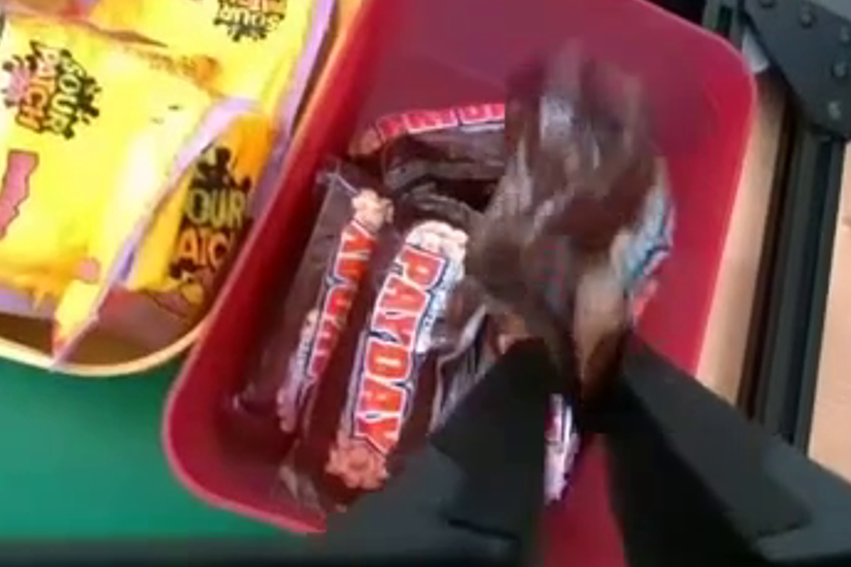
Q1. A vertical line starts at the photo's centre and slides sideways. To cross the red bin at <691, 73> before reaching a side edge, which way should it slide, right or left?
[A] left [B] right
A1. B

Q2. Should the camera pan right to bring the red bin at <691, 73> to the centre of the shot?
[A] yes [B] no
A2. A

